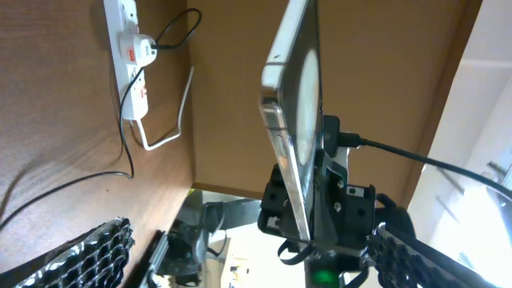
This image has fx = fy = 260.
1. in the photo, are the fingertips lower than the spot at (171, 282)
no
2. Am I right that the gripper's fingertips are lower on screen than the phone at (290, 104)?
yes
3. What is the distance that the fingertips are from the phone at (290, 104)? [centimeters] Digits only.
5
